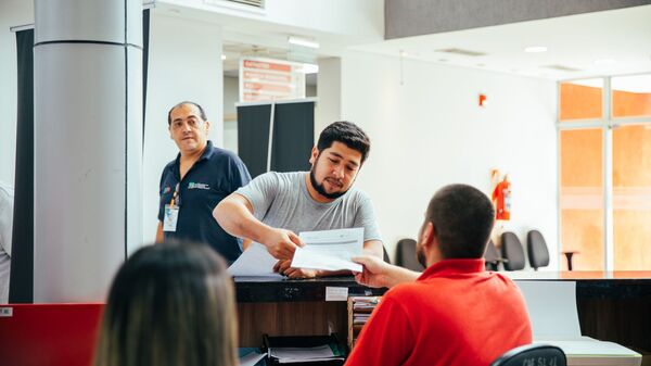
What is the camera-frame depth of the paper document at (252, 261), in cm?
308.2
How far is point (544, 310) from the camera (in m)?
3.22
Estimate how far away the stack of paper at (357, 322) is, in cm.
295.5
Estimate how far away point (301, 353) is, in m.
2.97
